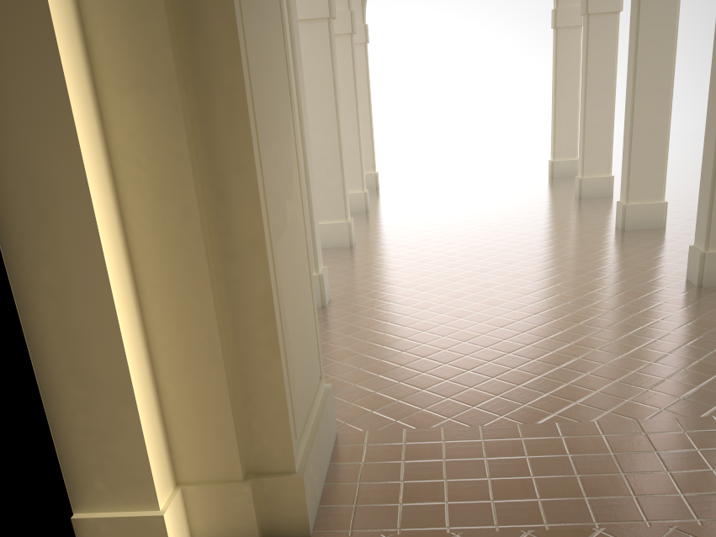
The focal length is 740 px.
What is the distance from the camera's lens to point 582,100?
53.1 ft

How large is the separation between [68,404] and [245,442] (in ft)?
3.27

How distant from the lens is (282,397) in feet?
13.8

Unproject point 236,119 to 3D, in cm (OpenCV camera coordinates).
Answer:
(-60, -72, 387)

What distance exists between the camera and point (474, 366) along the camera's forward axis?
22.9 feet

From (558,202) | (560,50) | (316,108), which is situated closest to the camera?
(316,108)

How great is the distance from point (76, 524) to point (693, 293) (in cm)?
744

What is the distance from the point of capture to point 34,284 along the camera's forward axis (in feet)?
12.2

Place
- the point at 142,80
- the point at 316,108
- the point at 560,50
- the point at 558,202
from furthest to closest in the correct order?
1. the point at 560,50
2. the point at 558,202
3. the point at 316,108
4. the point at 142,80

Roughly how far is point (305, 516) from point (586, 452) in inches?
83.6

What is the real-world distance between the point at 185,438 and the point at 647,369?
431 cm

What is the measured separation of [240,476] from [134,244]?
1.43 meters

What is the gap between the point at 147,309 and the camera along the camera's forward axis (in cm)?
403

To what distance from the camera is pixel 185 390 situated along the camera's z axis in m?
4.13

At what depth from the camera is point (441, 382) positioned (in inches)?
262

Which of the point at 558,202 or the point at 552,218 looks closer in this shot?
the point at 552,218

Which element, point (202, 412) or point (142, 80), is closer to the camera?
point (142, 80)

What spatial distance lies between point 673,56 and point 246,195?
1029 cm

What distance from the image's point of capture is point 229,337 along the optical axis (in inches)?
163

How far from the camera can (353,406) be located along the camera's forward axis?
6.26m

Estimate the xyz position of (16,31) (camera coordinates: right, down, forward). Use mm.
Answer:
(-1468, -996, 3473)

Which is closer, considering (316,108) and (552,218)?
(316,108)

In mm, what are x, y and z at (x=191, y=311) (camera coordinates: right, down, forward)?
(-895, 236, 4016)
